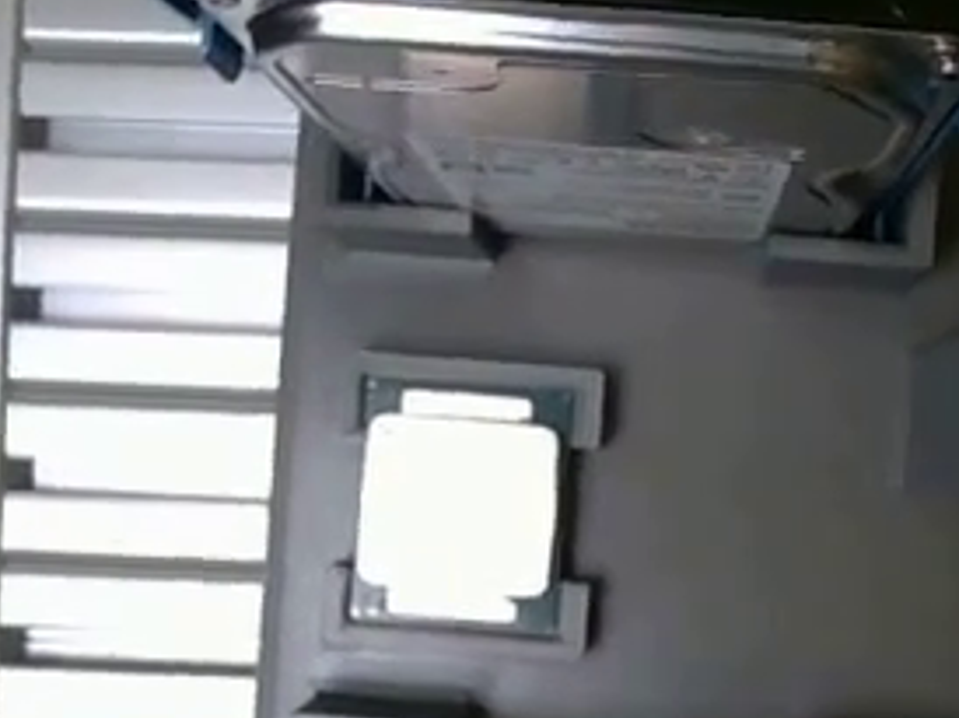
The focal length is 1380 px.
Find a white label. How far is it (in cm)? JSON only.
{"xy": [526, 187], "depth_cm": 25.4}
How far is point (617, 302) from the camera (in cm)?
31.5
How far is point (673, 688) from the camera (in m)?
0.32
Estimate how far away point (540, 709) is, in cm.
31.5
